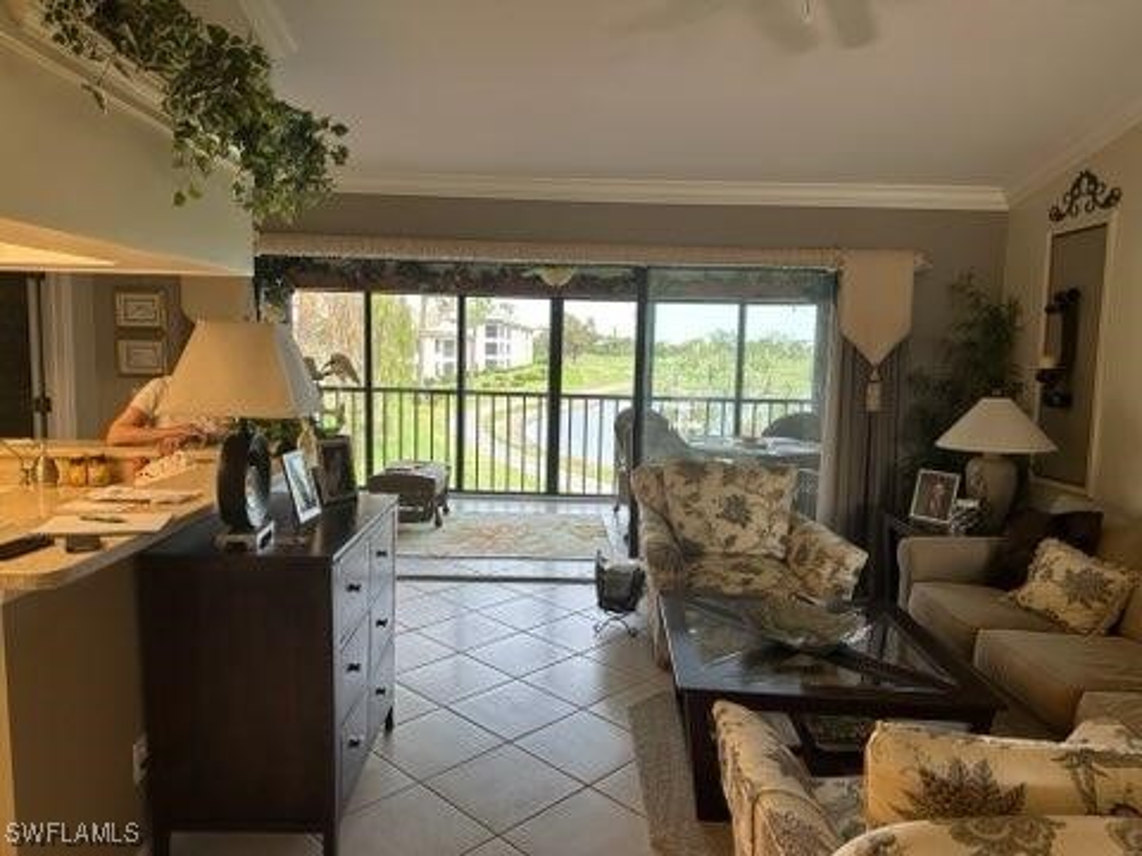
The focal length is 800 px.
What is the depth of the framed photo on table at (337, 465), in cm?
270.9
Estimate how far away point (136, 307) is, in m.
5.02
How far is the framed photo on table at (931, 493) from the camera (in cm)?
428.5
